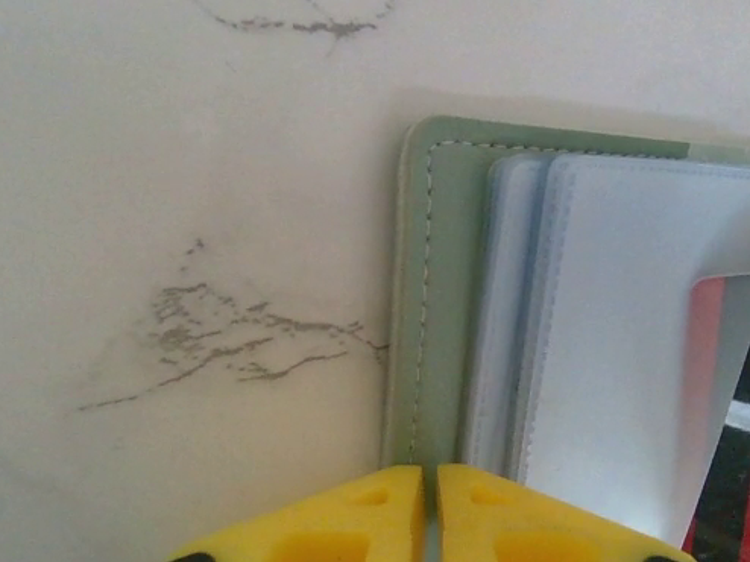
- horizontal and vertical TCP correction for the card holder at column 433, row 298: right 0 centimetres; up 3 centimetres
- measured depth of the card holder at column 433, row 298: 9 centimetres
